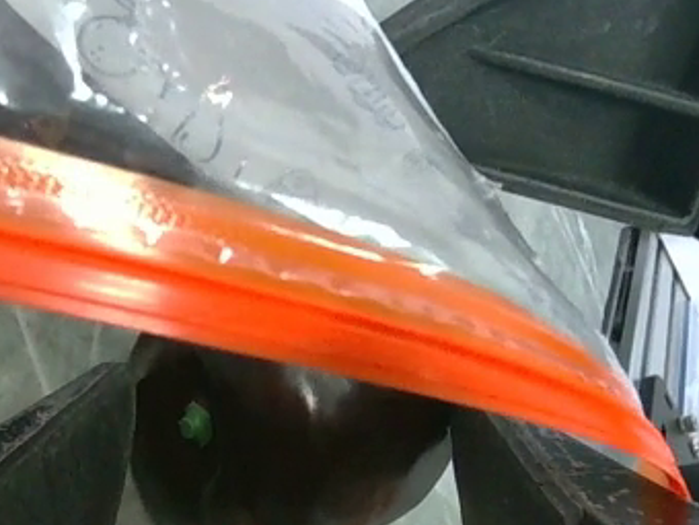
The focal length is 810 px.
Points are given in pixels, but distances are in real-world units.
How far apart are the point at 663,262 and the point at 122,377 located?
55.2 centimetres

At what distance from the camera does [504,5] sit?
145mm

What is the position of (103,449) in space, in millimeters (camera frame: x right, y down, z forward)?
(-38, 29, 121)

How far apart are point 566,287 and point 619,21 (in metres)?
0.279

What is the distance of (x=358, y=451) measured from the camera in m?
0.127

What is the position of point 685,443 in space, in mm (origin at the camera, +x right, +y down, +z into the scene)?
(187, 101, 450)

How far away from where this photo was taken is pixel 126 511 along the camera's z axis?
0.152 meters

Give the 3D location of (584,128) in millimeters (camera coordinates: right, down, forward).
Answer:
(44, -25, 155)

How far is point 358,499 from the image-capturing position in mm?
129

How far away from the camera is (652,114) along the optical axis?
154mm

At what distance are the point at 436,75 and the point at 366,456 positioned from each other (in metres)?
0.069

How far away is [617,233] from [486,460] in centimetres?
44.3

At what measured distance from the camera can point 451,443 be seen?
13.8 centimetres

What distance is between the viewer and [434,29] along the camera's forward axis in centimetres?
14.5

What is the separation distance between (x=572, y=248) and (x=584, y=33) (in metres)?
0.304

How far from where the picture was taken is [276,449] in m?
0.126

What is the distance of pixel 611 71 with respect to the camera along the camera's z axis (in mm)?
150
